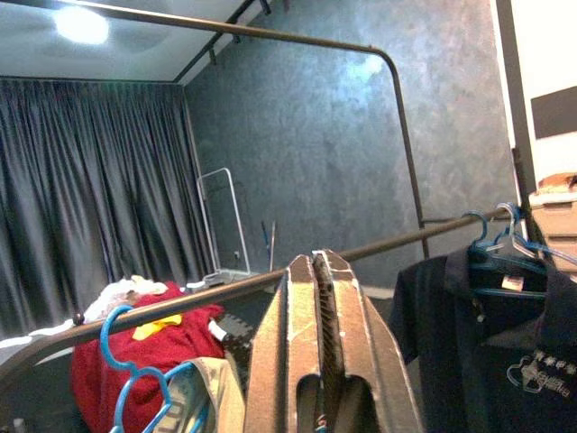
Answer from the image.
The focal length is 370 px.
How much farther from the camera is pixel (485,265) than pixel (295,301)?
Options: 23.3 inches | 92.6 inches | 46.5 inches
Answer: 23.3 inches
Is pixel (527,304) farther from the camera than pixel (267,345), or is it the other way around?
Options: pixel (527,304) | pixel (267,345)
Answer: pixel (527,304)
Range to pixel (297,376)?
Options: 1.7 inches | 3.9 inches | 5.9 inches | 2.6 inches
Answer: 2.6 inches
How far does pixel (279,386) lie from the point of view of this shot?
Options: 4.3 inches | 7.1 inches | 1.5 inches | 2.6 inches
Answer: 2.6 inches
